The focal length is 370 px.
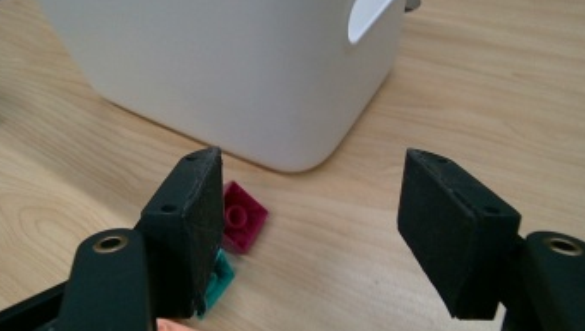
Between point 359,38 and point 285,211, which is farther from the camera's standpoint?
point 285,211

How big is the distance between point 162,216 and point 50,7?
25.9 cm

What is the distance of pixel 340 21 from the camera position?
0.184 m

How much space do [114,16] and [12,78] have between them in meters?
0.264

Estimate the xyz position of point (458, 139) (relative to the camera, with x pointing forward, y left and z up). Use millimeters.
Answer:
(270, -119, 18)

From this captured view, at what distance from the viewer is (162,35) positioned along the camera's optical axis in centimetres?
20.4

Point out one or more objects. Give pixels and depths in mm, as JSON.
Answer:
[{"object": "magenta brick", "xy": [241, 215], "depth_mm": 227}]

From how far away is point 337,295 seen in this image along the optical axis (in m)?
0.206

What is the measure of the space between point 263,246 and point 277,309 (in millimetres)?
40

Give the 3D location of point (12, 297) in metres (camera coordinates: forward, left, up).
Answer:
(0.224, 0.173, -0.082)

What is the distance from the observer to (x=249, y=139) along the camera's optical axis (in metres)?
0.242

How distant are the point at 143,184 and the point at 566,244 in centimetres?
26.0

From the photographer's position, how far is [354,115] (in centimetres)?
26.6

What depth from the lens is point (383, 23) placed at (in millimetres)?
240

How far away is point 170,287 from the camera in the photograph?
7.5 centimetres

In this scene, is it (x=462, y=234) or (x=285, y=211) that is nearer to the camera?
(x=462, y=234)

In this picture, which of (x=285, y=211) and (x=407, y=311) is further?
(x=285, y=211)

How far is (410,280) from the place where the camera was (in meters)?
0.208
